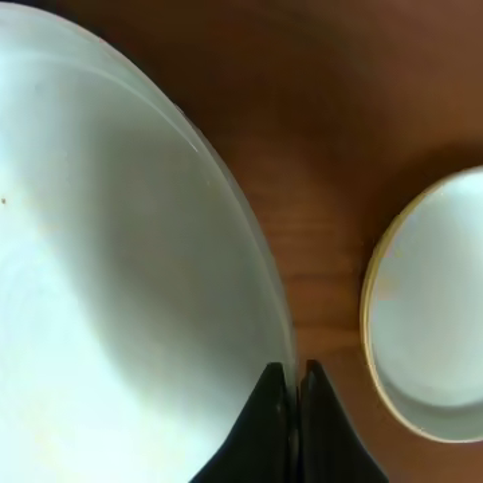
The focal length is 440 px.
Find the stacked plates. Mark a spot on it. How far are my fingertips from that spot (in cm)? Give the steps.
Where the fingertips would meet: at (287, 399), depth ≈ 9.5 cm
Stacked plates: at (474, 322), depth ≈ 31.4 cm
Ahead = object depth - fingertip depth = 31.4 - 9.5 = 21.9 cm
Right of the fingertips ≈ 13.5 cm
Down from the fingertips ≈ 2.5 cm
Straight-line distance = sqrt(ahead^2 + right^2 + down^2) = sqrt(21.9^2 + 13.5^2 + 2.5^2) = 25.8 cm
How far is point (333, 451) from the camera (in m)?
0.06
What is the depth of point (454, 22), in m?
0.30
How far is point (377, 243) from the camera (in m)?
0.28
